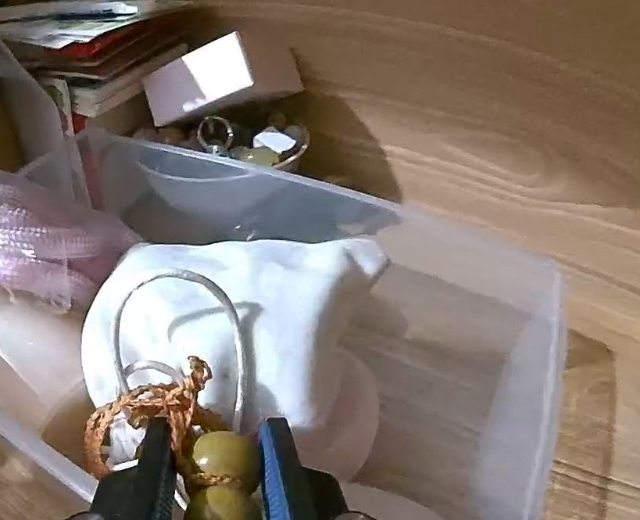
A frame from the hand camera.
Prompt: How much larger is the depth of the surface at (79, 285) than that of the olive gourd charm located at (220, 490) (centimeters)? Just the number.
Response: 6.7

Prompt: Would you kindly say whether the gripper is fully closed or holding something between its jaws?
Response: The gripper is partly closed, with its jaws around a green object.

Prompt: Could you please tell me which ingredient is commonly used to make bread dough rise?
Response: Yeast

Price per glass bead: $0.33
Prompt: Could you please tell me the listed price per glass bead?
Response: $0.33 per bead

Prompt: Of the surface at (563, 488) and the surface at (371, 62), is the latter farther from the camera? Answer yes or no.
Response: yes

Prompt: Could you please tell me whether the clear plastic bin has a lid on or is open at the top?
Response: The clear plastic bin is open at the top.

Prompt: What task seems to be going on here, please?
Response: Moving a corded trinket with a gripper

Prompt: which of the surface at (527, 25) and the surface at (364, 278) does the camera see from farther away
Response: surface at (527, 25)

